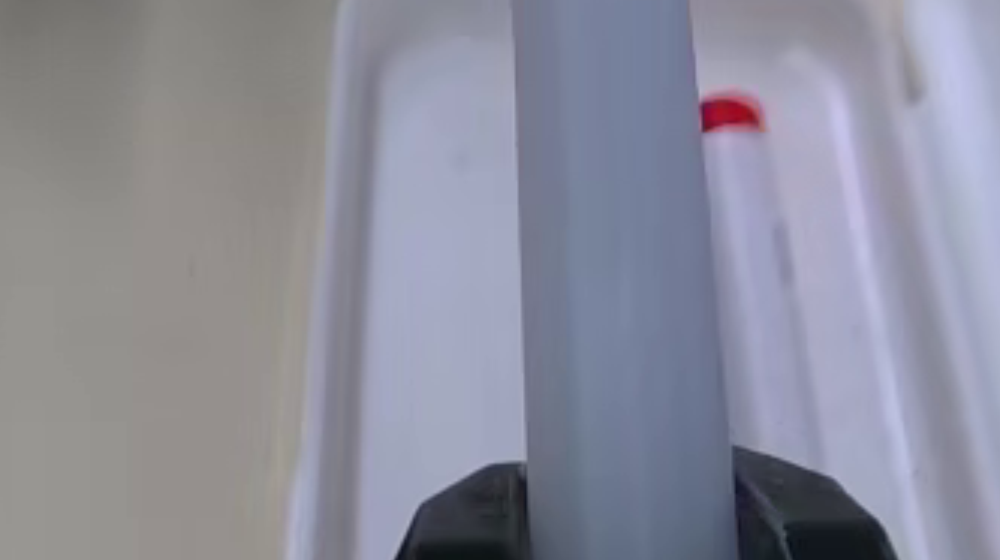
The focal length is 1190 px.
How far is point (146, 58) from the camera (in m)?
0.221
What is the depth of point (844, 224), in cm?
21.0
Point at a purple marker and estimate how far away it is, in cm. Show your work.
Location: (603, 227)
Edge pixels: (521, 244), (710, 234)
Apparent size = sqrt((710 - 521)**2 + (244 - 234)**2) = 189 px
Physical size ~ 1.5 cm
Depth = focal length * physical size / apparent size = 1190 * 1.5 / 189 = 9.4 cm
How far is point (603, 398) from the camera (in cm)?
8.5
